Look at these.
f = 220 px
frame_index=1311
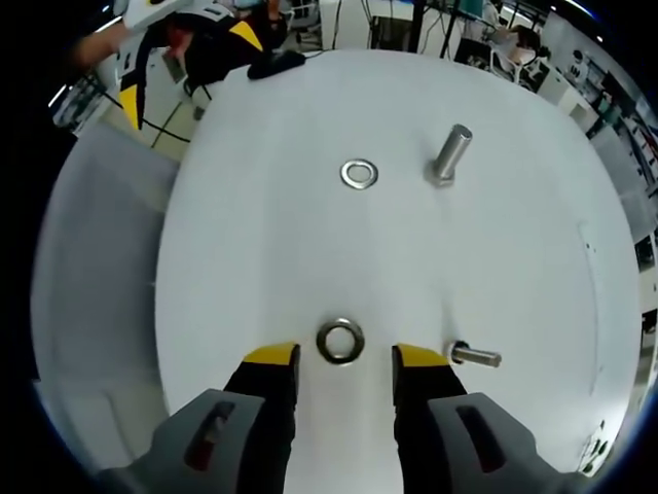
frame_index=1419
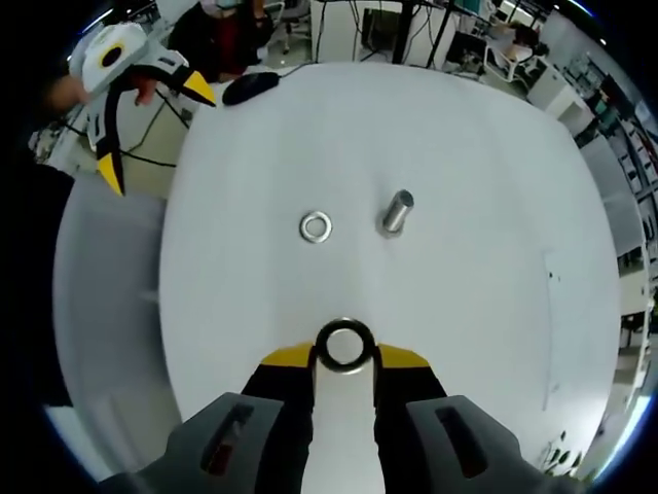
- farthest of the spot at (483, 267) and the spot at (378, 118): the spot at (378, 118)
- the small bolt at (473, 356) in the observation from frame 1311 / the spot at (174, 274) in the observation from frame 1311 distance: 26.1 cm
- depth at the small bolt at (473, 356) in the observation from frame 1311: 10.9 cm
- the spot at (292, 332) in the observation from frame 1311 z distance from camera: 15.5 cm
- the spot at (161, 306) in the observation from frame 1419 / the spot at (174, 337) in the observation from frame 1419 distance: 4.4 cm
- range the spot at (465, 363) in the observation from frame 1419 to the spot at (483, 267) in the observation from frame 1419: 12.1 cm
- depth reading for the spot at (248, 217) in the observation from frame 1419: 24.0 cm
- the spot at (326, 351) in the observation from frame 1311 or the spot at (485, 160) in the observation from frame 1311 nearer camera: the spot at (326, 351) in the observation from frame 1311
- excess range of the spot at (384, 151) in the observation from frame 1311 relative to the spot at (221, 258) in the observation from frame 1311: 3.2 cm
